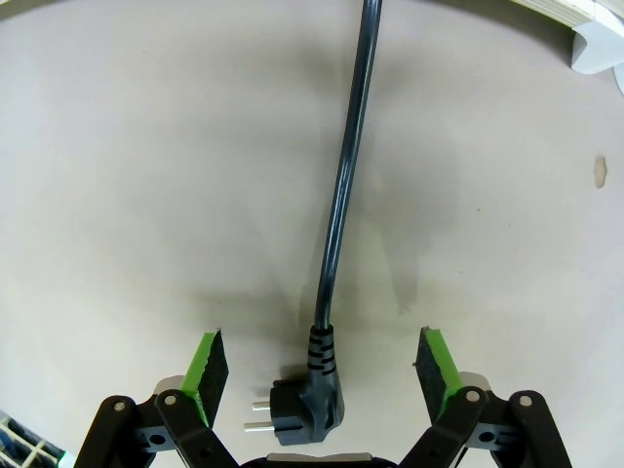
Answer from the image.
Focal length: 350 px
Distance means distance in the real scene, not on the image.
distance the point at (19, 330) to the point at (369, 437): 276 mm
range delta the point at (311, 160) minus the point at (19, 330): -64 mm
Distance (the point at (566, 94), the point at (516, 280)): 92 mm
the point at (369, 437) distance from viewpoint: 196 mm
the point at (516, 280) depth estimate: 153 mm
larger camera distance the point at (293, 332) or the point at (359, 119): the point at (293, 332)
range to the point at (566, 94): 120 mm
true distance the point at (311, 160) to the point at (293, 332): 86 mm
